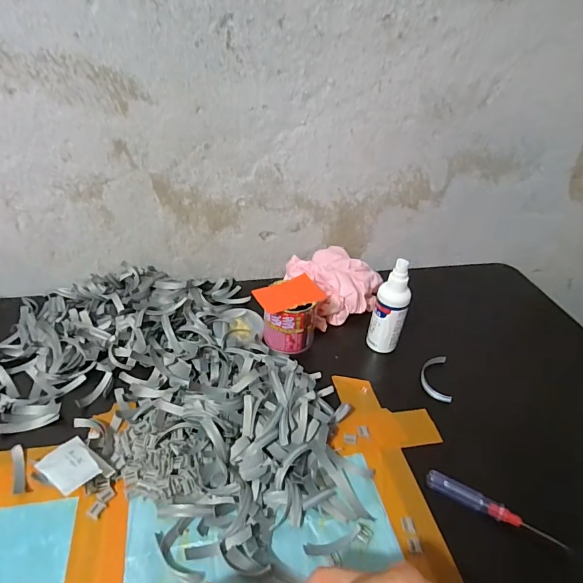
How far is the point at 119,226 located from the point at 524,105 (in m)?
0.583

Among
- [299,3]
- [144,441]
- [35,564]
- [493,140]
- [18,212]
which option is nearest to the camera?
[35,564]

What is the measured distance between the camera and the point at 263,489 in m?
0.367

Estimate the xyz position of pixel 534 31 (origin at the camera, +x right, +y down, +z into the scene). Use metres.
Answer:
(0.308, -0.329, 0.518)

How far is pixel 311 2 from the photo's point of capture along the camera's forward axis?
443 millimetres

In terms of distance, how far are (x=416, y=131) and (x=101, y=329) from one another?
0.487m

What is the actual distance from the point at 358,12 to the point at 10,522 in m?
0.605

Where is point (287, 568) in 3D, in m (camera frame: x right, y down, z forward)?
(-0.003, 0.220, 0.321)

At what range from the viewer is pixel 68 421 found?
1.360 ft

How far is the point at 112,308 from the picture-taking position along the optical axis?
0.500 metres

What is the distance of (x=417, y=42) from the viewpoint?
0.490 m

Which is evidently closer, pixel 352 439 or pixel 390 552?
pixel 390 552

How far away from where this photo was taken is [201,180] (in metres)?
0.536

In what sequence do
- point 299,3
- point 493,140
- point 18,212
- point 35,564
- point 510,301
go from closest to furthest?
point 35,564 < point 299,3 < point 18,212 < point 493,140 < point 510,301

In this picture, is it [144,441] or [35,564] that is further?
[144,441]

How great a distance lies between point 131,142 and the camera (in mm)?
488

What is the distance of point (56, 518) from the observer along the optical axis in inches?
13.39

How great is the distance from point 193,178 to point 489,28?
409 millimetres

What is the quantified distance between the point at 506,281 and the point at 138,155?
638 mm

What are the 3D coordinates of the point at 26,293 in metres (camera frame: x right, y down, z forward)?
(-0.378, 0.003, 0.578)

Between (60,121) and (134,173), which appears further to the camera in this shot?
(134,173)

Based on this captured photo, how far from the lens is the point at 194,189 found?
21.28 inches

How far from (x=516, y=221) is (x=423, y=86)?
319 mm
